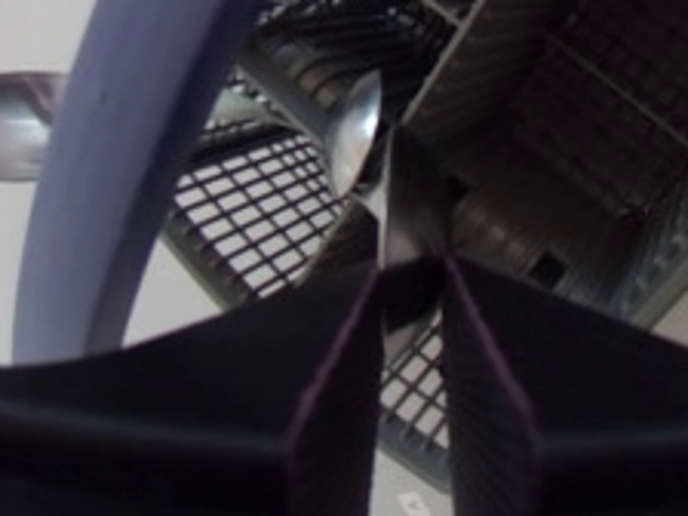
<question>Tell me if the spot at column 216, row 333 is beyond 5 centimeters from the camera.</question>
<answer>yes</answer>
